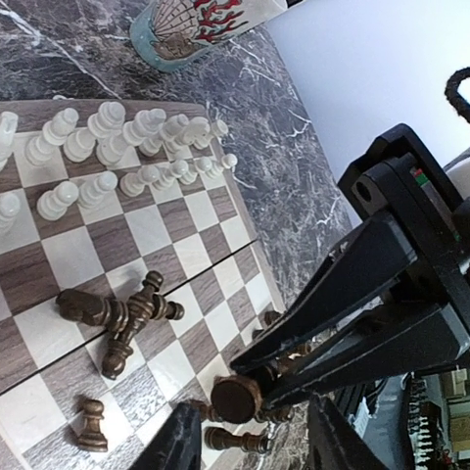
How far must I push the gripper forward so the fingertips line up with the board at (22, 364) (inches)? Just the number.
1.0
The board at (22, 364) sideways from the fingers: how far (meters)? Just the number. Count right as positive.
-0.108
